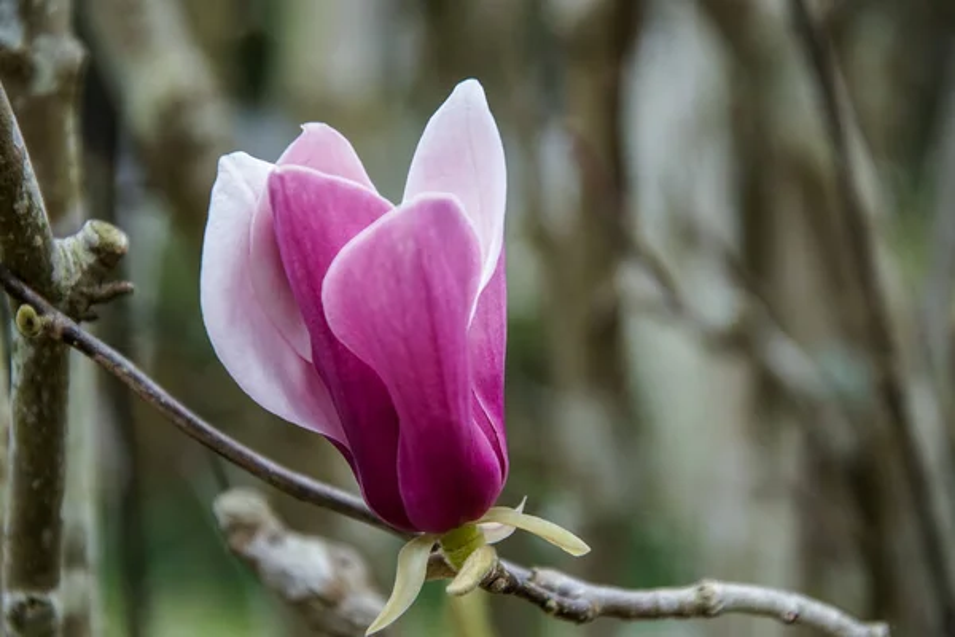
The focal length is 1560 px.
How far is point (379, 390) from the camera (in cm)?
28.7
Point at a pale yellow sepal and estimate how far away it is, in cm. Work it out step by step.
Pixel: (538, 529)
Edge pixels: (487, 511), (589, 550)
Span in pixels = sqrt((589 - 487)**2 + (550 - 511)**2) = 109 px
Physical span ~ 2.0 cm
Distance from the camera = focal length * physical span / span in pixels = 1560 * 2.0 / 109 = 28.6 cm
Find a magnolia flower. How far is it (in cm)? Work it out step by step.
Pixel: (378, 319)
Edge pixels: (315, 128), (463, 586)
Span in pixels = sqrt((463 - 315)**2 + (586 - 128)**2) = 481 px
Physical span ~ 8.8 cm
Distance from the camera = focal length * physical span / span in pixels = 1560 * 8.8 / 481 = 28.5 cm
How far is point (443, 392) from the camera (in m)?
0.281
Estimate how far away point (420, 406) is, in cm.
28.2
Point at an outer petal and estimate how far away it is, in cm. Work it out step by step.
Pixel: (346, 375)
Edge pixels: (301, 168), (390, 521)
Span in pixels = sqrt((390 - 301)**2 + (521 - 168)**2) = 364 px
Physical span ~ 6.6 cm
Distance from the camera = focal length * physical span / span in pixels = 1560 * 6.6 / 364 = 28.3 cm
